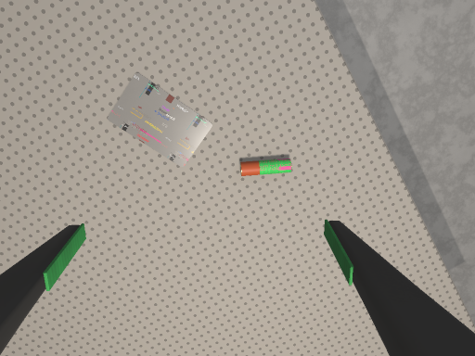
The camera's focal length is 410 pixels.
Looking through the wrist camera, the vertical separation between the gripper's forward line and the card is 4 mm up.
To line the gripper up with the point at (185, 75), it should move 29 mm to the left and 45 mm up.
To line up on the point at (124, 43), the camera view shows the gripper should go up.
